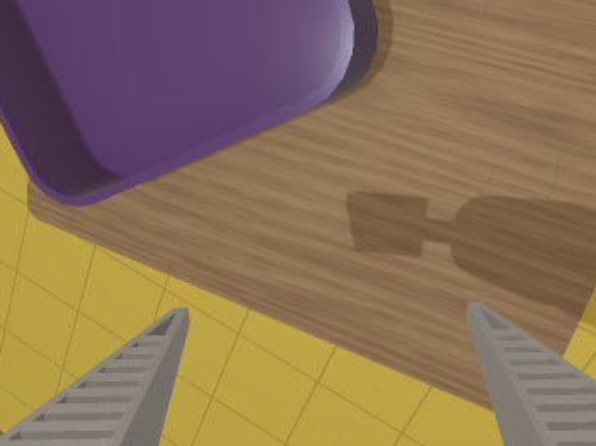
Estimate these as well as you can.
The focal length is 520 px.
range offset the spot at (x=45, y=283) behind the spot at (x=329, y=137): 114 millimetres
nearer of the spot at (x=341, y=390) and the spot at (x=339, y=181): The spot at (x=339, y=181)
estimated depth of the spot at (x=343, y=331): 294 millimetres
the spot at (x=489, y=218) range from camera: 241 millimetres
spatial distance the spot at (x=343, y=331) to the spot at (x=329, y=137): 109 millimetres
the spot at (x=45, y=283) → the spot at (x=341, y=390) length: 215 millimetres
